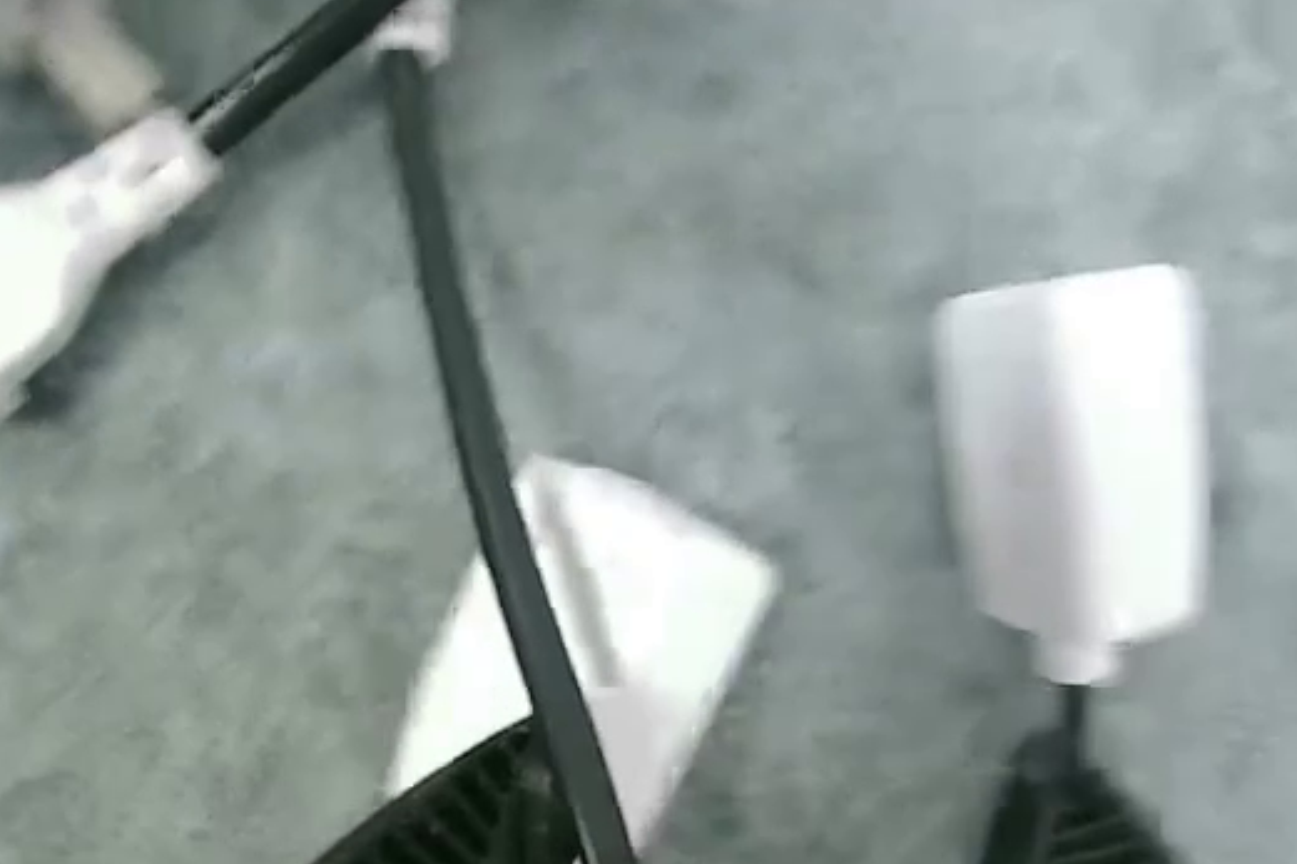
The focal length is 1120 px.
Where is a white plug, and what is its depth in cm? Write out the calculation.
Location: (1069, 374)
Edge pixels: (1063, 276), (1086, 684)
Span in the image = √((1086 − 1063)² + (684 − 276)²) = 409 px
True span ≈ 5.6 cm
Distance from the camera = focal length × true span / span in the image = 1120 × 5.6 / 409 = 15.3 cm
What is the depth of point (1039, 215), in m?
0.17
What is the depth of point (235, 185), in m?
0.14
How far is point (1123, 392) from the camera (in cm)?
14.3
